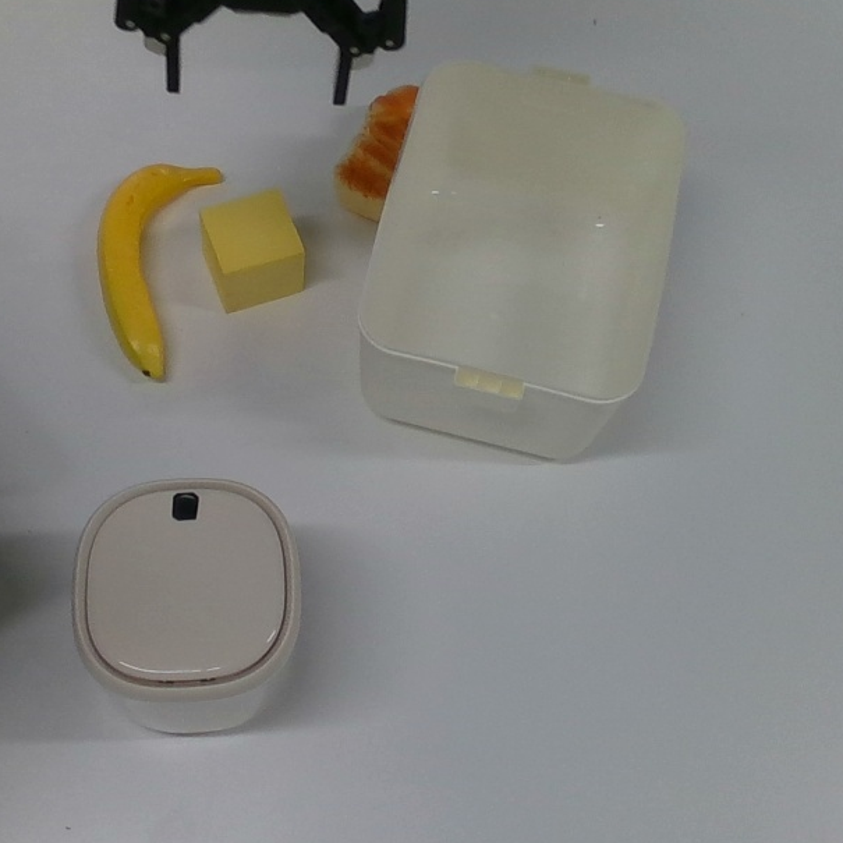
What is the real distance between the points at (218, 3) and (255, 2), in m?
0.02
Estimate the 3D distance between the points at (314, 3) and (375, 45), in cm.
5.0
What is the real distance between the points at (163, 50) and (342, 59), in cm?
9.6
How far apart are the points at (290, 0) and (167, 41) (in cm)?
7.4
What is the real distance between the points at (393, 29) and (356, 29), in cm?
2.0
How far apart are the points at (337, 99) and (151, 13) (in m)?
0.11
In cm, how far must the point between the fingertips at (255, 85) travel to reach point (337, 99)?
4.7
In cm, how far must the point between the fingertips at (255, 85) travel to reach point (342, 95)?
5.0
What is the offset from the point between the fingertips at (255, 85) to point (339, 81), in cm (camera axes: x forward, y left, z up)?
-1.8, -4.7, -0.2
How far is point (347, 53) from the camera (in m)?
0.66
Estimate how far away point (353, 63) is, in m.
0.67
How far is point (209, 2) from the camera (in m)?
0.63
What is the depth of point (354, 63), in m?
0.67
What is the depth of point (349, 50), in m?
0.66
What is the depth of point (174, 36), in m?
0.65
